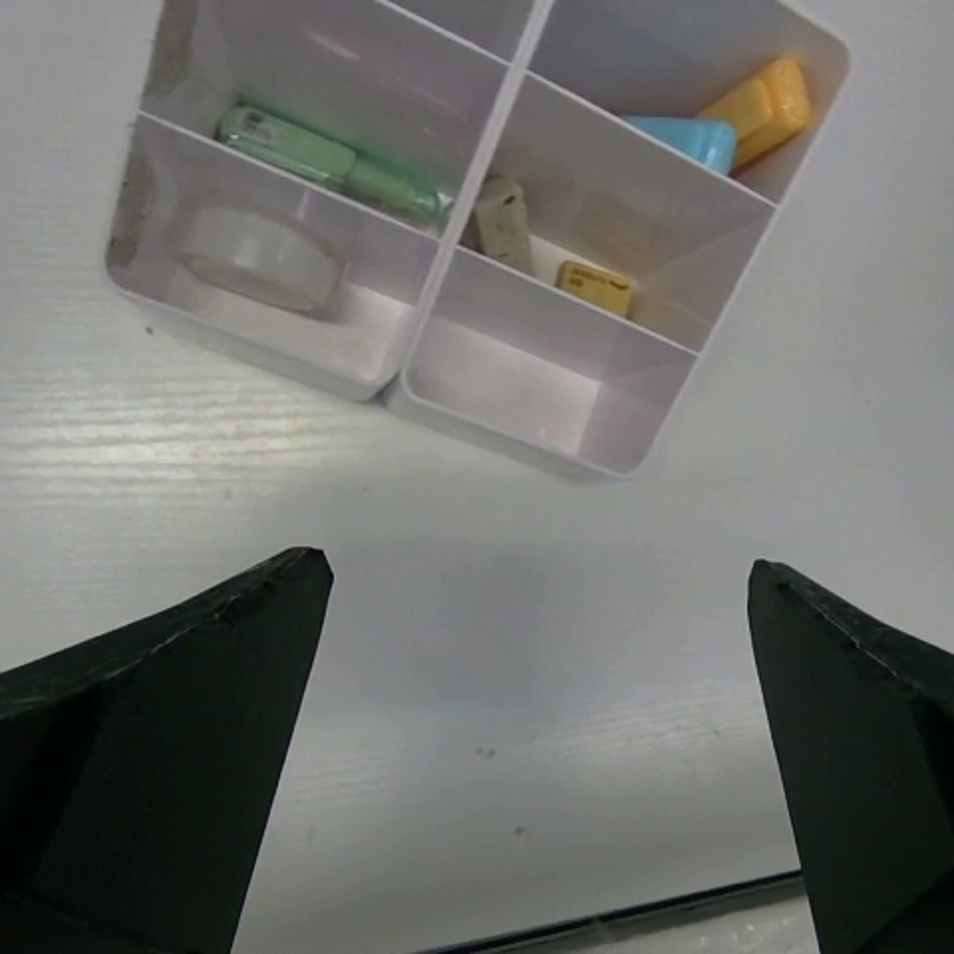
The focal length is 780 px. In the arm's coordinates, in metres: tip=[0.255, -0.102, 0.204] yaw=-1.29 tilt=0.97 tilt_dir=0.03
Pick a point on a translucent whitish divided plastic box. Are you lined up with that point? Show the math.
Translucent whitish divided plastic box: at (474, 90)
Going straight down, the gripper lands at: (397, 541)
Offset right in the picture ~ 0.007 m
Offset up in the picture ~ 0.143 m
Picture right, in the arm's axes = (cos(yaw), sin(yaw)) = (cos(-1.29), sin(-1.29)) = (0.277, -0.961)
Picture up, in the arm's axes = (-sin(yaw), cos(yaw)) = (0.961, 0.277)
Move = offset right * picture right + offset up * picture up = 0.007 * (0.277, -0.961) + 0.143 * (0.961, 0.277) = (0.139, 0.033) m
New position = tip + move = (0.255, -0.102) + (0.139, 0.033) = (0.394, -0.069) m
Distance to move = sqrt(0.139**2 + 0.033**2) = 0.143 m
Lined up (within 0.02 m)? 0.143 >= 0.02, so no
